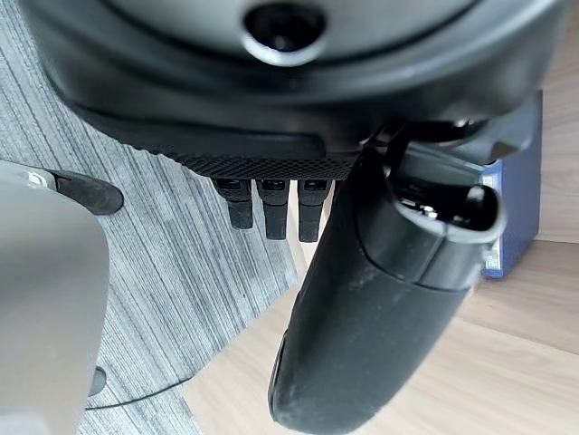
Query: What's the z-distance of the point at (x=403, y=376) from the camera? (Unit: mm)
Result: 66 millimetres
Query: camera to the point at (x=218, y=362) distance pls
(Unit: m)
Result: 0.580 metres
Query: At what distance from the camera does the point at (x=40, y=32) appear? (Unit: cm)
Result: 4.3 centimetres
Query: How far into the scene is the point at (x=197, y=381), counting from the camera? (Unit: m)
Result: 0.568 metres
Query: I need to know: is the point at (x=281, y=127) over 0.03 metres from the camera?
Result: yes
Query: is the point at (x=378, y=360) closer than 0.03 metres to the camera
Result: no
